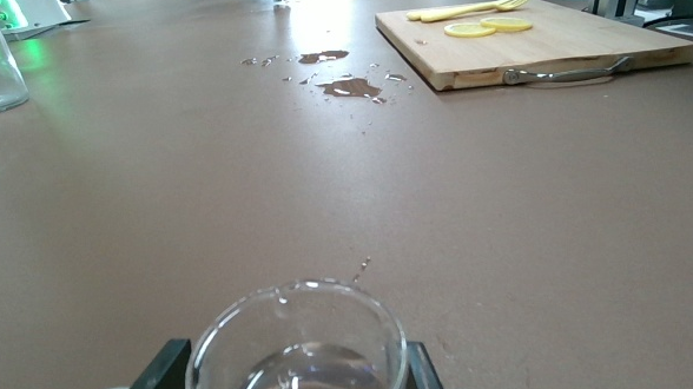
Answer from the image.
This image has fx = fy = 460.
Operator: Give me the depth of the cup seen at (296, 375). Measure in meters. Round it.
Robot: 0.16 metres
